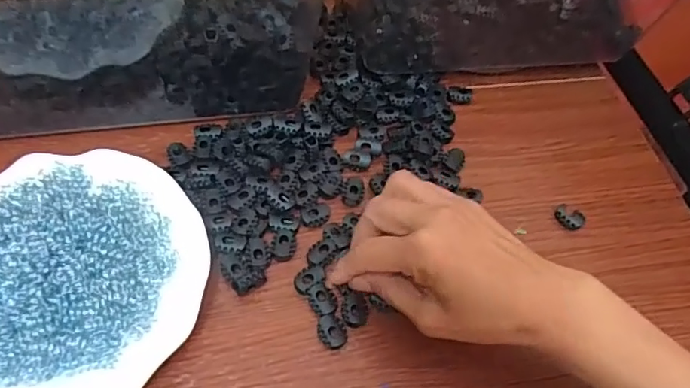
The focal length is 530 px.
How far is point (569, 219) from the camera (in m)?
0.411
